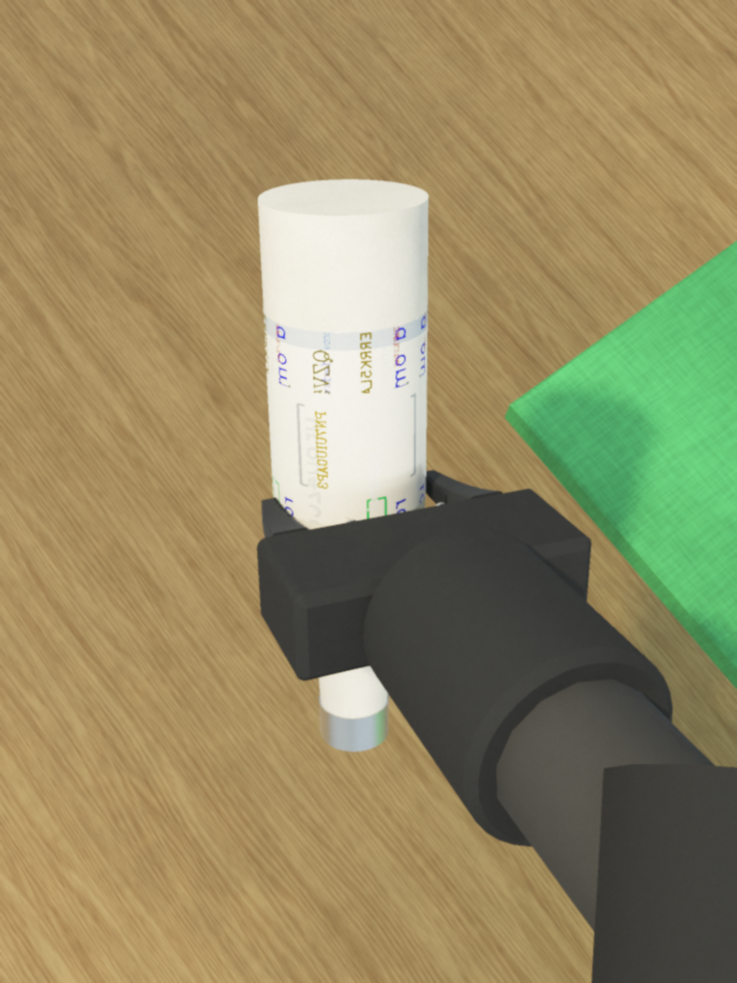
Tell me the depth offset from point 214,948 to point 313,96. (in cm) No need to be exact. -> 44 centimeters
What distance separates the bottle located at 346,377 from the camera? (in cm) No need to be exact. -> 41 centimeters
camera to point 481,713 distance pls
(in cm) No need to be exact. -> 31 centimeters
farther from camera: point 374,740 than point 705,35? -> no
Give the depth of point 380,448 relative to the camera. (in cm) No need to be exact. -> 43 centimeters
Tell me how far into the scene point 481,14 sits, measured from the camera. (in cm) No need to be exact. -> 209 centimeters
How much is the distance from the bottle located at 346,377 to point 481,713? (in cm) No need to be exact. -> 15 centimeters
what's the real distance point 705,35 to point 380,448
(in cm) No need to be exact. -> 194 centimeters
